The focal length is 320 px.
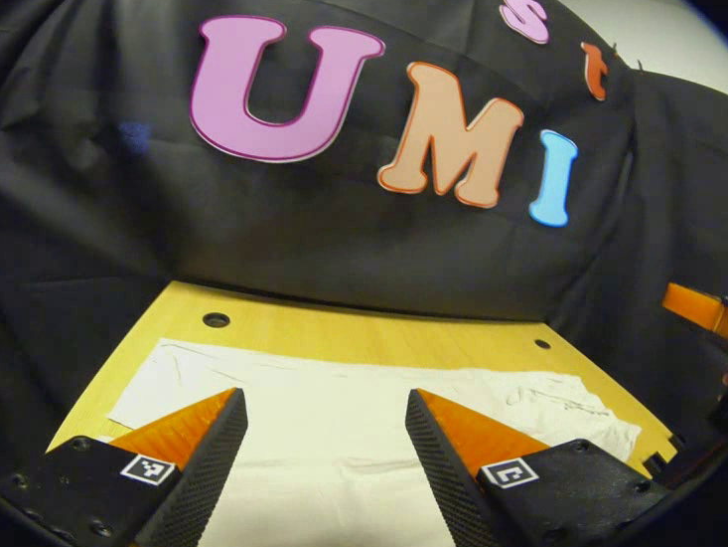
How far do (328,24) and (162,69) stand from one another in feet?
0.96

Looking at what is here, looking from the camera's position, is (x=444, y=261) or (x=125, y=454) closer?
(x=125, y=454)

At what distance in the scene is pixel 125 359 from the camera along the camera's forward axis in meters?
0.33

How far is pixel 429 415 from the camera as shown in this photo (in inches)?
4.76

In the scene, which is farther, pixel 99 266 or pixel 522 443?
pixel 99 266

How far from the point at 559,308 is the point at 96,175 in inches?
46.34

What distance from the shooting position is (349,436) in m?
0.32

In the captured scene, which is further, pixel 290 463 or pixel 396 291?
pixel 396 291

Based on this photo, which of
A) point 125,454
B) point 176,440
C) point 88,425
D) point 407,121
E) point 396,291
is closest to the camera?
point 125,454

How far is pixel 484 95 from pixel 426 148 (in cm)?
17.5

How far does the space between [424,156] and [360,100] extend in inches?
6.26

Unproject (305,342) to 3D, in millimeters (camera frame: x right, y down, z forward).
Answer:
(-96, 132, 514)

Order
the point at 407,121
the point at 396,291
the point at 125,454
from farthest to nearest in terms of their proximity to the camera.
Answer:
1. the point at 396,291
2. the point at 407,121
3. the point at 125,454

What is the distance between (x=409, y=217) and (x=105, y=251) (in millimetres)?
616

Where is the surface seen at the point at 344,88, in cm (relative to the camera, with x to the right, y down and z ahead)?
(-2.4, -34.0, 43.4)

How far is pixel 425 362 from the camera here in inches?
21.15

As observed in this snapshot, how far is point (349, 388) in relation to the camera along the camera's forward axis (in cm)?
41.1

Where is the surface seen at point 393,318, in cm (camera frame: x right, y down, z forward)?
(6.7, 11.4, 69.6)

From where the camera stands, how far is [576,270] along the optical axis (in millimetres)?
734

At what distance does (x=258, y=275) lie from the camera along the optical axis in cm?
59.8

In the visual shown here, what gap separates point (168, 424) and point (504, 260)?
0.70 meters

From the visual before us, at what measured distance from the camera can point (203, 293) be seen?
23.25 inches

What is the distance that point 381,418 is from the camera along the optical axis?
1.192 ft
